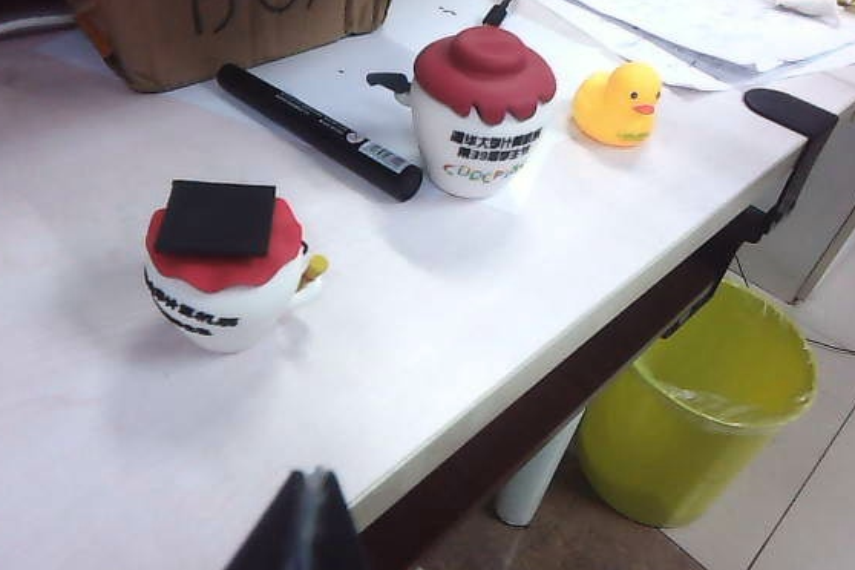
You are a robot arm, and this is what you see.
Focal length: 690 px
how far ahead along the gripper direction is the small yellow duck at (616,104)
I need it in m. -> Something like 0.291 m.
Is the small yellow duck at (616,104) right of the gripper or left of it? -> The small yellow duck at (616,104)? right.
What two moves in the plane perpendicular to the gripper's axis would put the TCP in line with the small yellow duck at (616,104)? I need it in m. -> To line the gripper up with the small yellow duck at (616,104) in its own frame, it should move 0.131 m right and 0.049 m down.
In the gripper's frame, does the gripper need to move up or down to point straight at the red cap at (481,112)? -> In gripper coordinates, pointing straight at the red cap at (481,112) requires the gripper to move down.
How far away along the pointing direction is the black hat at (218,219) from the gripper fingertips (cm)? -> The black hat at (218,219): 13.2 cm.
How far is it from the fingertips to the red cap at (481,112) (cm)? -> My estimate: 21.6 cm.
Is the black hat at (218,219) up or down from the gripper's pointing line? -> In the tool frame, the vertical direction toward the black hat at (218,219) is down.
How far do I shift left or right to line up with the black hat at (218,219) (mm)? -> 46 mm left to line up with the black hat at (218,219).
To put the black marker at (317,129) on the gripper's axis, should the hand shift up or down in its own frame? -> For pointing at the black marker at (317,129), the required vertical shift in the tool frame is down.
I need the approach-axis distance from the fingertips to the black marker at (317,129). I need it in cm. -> 26.2 cm ahead.
